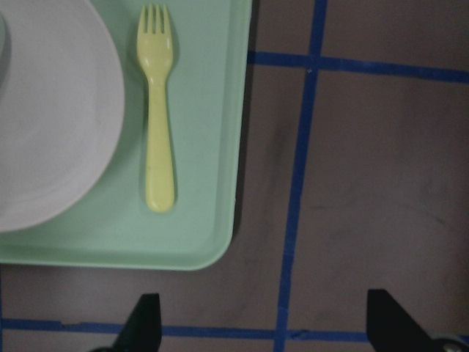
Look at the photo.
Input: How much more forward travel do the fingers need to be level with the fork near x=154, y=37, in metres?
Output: 0.100m
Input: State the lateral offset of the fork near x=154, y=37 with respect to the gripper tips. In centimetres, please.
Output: 7.2cm to the left
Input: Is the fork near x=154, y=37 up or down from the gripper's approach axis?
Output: up
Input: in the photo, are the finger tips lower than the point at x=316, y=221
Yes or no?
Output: yes
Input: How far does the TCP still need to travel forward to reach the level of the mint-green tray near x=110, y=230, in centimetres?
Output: 11.4cm
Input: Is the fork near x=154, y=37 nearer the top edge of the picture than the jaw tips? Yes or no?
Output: yes
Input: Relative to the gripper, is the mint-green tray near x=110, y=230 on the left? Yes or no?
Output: yes
